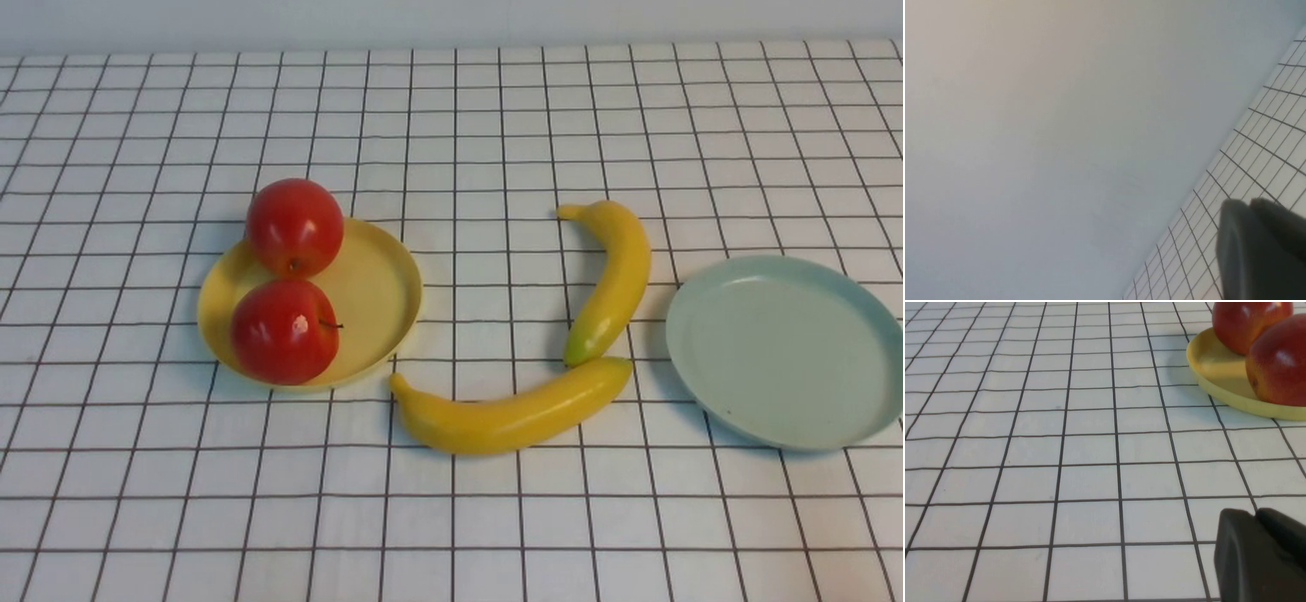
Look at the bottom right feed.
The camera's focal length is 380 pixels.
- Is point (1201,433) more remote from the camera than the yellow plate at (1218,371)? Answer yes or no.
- no
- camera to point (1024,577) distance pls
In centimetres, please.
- 24.4 centimetres
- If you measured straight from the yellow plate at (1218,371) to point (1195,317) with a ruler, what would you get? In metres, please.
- 0.158 metres
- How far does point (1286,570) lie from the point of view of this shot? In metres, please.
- 0.081 metres
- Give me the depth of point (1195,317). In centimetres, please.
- 53.8 centimetres
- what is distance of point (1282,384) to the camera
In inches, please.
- 12.8 inches
